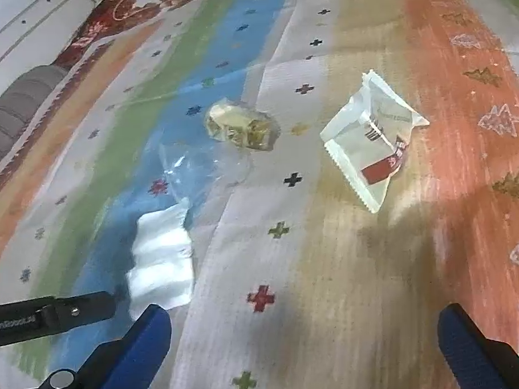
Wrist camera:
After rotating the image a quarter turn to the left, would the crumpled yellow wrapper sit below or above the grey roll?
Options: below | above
above
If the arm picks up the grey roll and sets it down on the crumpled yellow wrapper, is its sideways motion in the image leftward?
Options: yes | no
no
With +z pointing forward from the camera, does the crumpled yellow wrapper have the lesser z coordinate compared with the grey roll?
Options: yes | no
yes
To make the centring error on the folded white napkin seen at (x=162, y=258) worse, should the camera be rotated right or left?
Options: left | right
right
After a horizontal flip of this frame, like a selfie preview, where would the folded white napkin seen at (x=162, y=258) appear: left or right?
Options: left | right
right
